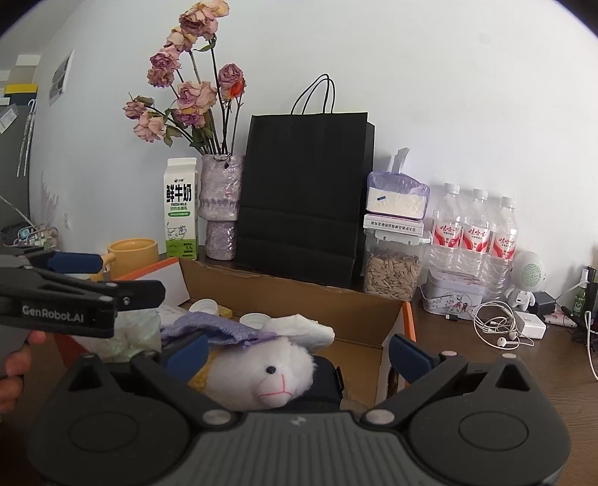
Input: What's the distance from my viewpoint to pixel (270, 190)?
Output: ~52.9cm.
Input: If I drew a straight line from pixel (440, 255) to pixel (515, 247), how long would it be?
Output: ~18.8cm.
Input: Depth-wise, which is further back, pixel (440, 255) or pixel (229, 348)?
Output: Pixel (440, 255).
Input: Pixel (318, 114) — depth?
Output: ~46.2cm.
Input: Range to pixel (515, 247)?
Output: ~45.5cm.
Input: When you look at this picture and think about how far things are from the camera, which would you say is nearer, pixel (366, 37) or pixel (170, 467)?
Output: Pixel (170, 467).
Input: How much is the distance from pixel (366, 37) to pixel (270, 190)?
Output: ~42.8cm.
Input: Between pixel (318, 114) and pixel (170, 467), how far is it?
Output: ~53.8cm.
